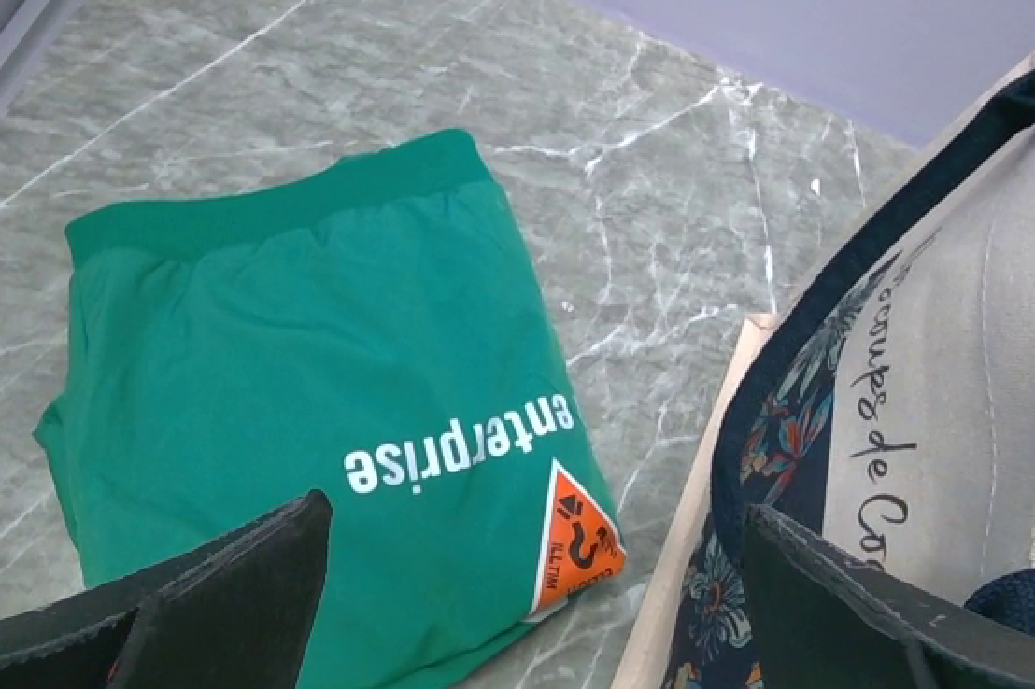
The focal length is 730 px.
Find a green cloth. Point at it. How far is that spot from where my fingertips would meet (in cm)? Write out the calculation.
Where the fingertips would meet: at (532, 517), depth ≈ 14.9 cm
Green cloth: at (337, 331), depth ≈ 34.4 cm
Ahead = object depth − fingertip depth = 34.4 − 14.9 = 19.5 cm
Right of the fingertips ≈ -10.0 cm
Down from the fingertips ≈ -6.4 cm
Total distance = √(ahead² + right² + down²) = √(19.5² + (-10.0)² + (-6.4)²) = 22.8 cm
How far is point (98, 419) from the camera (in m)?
0.302
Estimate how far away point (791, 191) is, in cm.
55.8
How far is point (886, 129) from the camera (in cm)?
62.3
